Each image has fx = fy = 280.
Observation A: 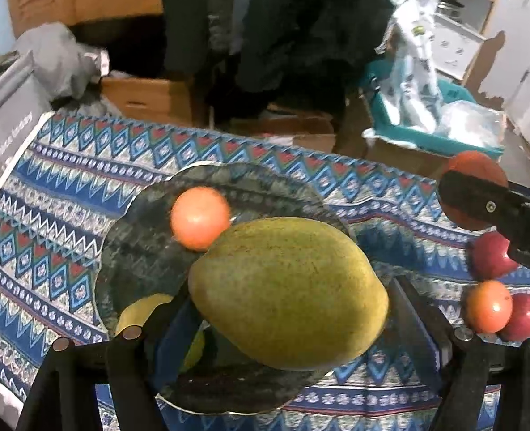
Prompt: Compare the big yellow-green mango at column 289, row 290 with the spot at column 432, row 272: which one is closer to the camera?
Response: I'd say the big yellow-green mango at column 289, row 290.

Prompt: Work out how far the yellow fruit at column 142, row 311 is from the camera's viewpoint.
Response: Roughly 190 mm from the viewpoint.

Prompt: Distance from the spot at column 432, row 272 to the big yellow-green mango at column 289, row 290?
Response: They're about 277 mm apart.

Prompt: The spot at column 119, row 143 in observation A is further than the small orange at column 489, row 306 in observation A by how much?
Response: Roughly 121 mm.

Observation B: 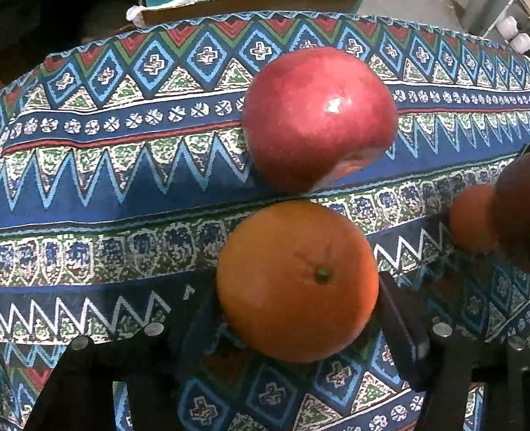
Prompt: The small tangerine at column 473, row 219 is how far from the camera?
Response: That's 128 mm.

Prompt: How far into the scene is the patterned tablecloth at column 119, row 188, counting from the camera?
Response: 136 mm or so.

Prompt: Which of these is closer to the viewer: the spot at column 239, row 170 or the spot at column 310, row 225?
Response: The spot at column 310, row 225, by the look of it.

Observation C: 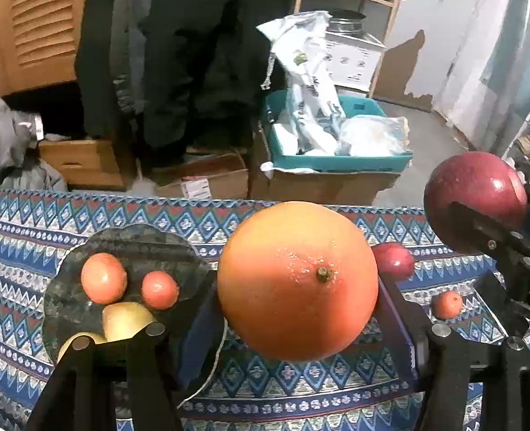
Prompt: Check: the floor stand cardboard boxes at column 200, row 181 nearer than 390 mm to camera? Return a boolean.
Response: false

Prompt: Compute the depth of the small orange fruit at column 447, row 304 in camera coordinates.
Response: Approximately 321 mm.

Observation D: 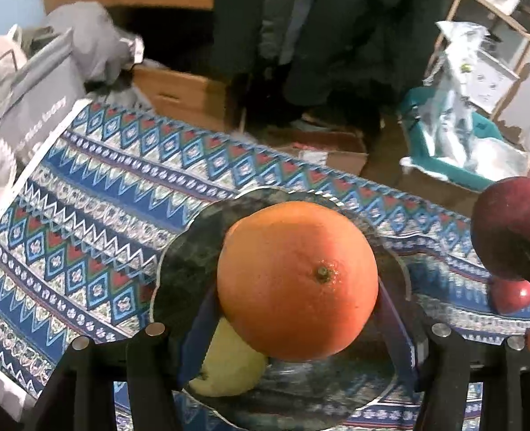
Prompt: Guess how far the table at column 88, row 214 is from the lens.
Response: It's roughly 289 mm from the lens.

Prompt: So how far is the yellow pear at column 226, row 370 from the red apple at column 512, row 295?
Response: It's about 372 mm.

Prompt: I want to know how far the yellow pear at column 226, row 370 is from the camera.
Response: Looks like 180 mm.

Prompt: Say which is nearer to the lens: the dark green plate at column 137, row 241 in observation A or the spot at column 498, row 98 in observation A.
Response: The dark green plate at column 137, row 241 in observation A is in front.

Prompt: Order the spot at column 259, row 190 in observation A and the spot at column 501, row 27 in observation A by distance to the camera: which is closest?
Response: Looks like the spot at column 259, row 190 in observation A.

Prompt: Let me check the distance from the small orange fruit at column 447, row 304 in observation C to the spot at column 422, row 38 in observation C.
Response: I get 1697 mm.

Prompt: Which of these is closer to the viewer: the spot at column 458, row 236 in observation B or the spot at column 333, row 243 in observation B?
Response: Pretty sure it's the spot at column 333, row 243 in observation B.

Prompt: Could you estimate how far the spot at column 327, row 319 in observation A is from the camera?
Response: 82 mm from the camera.

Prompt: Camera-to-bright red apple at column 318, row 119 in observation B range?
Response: 96 mm.

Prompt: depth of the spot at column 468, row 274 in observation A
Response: About 285 mm from the camera.

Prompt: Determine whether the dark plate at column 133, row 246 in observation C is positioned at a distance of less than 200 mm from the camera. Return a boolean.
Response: false

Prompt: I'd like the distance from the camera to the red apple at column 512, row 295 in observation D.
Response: About 250 mm from the camera.

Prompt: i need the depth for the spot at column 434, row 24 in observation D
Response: Approximately 366 mm.

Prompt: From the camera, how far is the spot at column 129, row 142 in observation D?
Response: Somewhere near 343 mm.

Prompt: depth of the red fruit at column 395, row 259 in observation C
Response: 321 mm from the camera.

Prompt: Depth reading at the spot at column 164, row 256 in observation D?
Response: Roughly 238 mm.

